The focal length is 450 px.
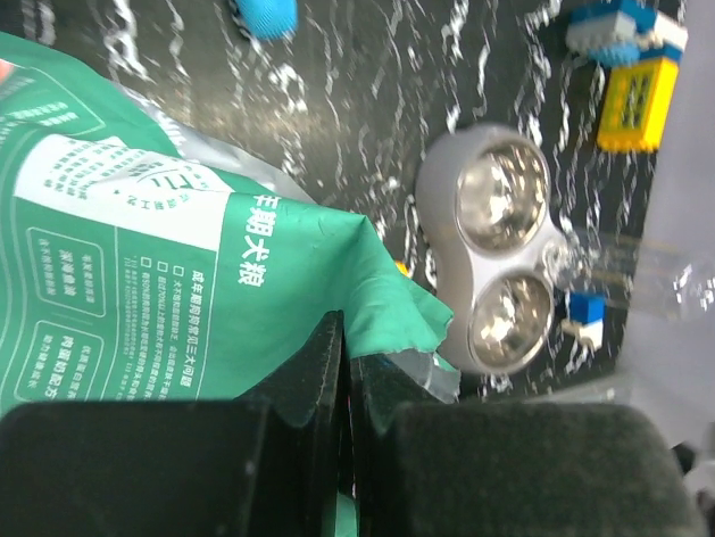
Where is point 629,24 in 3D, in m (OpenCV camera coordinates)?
(0.298, -0.268, 0.489)

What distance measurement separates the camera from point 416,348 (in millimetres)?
126

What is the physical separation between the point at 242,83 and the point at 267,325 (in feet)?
0.961

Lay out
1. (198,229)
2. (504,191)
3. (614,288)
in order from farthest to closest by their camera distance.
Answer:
1. (504,191)
2. (614,288)
3. (198,229)

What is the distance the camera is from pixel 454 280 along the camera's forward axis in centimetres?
51.4

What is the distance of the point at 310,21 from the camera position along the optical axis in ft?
1.316

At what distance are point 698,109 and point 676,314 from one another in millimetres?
420

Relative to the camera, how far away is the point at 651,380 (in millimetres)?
745

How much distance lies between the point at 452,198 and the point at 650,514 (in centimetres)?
44.5

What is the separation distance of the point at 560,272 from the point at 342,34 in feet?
1.133

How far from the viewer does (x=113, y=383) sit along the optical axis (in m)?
0.184

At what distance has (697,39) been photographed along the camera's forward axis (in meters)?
0.634

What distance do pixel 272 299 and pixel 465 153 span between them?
1.145ft

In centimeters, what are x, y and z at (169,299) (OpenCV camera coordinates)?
(-7.4, 1.2, 17.3)

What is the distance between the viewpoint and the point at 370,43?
431mm

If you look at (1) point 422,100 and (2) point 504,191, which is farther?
(2) point 504,191

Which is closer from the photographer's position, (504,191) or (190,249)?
(190,249)

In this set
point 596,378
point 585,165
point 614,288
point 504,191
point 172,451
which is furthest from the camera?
point 596,378

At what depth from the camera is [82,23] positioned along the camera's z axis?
0.328 metres

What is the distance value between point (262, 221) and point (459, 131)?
39.0cm

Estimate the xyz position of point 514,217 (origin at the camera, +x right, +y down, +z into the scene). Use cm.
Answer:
(18.4, -5.9, 52.5)

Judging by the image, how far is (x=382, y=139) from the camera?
461 mm

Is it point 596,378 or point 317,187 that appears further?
point 596,378
